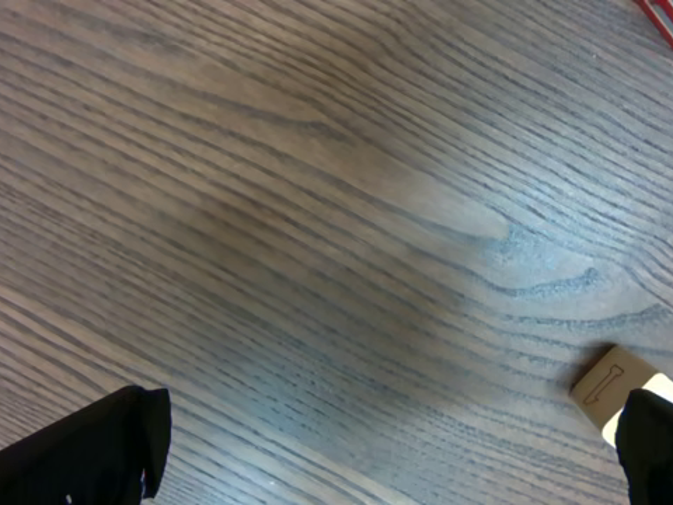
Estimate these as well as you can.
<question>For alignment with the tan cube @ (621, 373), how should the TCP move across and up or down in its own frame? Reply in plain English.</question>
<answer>The gripper should go 90 mm right and 39 mm down.</answer>
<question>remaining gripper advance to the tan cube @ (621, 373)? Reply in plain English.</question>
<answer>Approximately 58 mm.</answer>
